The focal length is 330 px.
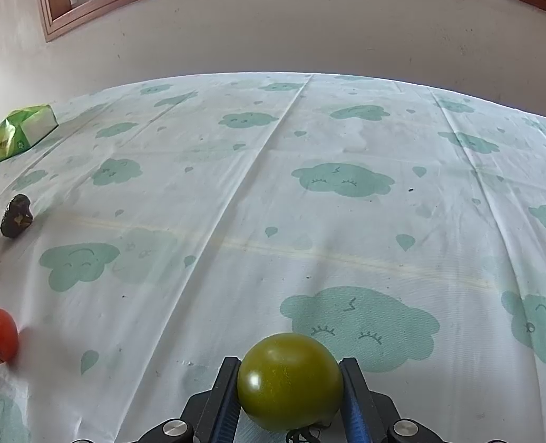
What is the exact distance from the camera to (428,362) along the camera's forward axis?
118mm

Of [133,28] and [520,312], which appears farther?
[133,28]

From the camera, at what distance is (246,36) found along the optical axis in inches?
27.78

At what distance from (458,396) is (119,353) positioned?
156mm

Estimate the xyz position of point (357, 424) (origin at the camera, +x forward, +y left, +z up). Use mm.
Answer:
(75, -24, -56)

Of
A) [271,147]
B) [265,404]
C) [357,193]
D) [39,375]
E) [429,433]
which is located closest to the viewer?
[429,433]

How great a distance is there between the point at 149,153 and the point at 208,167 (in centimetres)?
8.5

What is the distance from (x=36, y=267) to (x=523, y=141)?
1.644 ft

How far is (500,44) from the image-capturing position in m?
0.509

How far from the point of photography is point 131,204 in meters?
0.235

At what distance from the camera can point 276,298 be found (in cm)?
15.3

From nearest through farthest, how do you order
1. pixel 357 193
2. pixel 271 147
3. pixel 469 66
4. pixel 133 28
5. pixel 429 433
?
pixel 429 433, pixel 357 193, pixel 271 147, pixel 469 66, pixel 133 28

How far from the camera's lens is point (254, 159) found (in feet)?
0.869

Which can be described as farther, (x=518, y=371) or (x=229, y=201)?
(x=229, y=201)

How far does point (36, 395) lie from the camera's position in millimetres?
116

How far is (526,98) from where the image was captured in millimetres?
549

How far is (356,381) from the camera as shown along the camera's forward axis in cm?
9.4

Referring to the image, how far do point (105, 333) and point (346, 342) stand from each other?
0.121 metres

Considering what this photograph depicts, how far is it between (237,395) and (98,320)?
0.099 m

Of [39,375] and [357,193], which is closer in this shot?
[39,375]

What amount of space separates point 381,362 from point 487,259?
98 mm

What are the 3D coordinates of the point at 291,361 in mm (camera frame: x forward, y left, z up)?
(95, -6, -44)

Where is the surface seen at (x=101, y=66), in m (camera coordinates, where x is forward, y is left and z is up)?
(0.858, 0.545, 0.528)
